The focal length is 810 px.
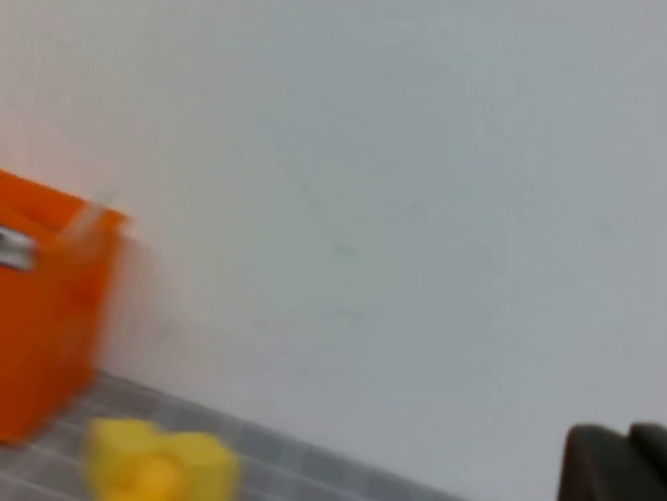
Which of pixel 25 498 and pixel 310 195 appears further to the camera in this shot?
pixel 310 195

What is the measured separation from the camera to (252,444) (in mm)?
602

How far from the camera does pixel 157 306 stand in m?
0.646

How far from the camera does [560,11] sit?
0.568 m

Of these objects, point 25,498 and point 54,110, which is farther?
point 54,110

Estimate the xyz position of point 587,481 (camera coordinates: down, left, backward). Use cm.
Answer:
(2.8, -3.1, -10.2)

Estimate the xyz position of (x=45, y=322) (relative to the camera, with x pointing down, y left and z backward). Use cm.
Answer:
(4.7, 18.7, -52.1)

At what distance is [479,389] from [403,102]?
0.224 meters

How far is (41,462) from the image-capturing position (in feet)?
1.658

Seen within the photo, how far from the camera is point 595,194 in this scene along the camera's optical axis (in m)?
0.591

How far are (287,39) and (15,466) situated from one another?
34.3cm

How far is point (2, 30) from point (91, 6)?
2.95 inches

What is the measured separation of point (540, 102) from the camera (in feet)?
1.906

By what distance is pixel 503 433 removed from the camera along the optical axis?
0.631 metres

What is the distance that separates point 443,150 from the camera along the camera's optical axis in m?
0.596

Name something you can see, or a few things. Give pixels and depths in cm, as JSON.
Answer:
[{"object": "yellow blocks", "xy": [213, 475], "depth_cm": 49.1}]

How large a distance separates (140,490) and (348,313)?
0.227m
